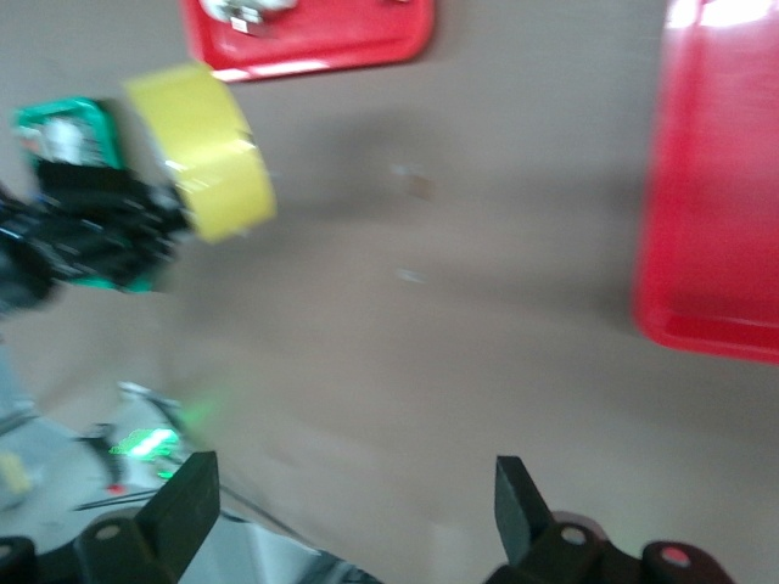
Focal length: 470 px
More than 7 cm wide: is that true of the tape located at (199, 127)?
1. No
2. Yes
1. No
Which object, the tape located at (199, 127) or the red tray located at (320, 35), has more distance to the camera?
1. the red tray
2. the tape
1. the red tray
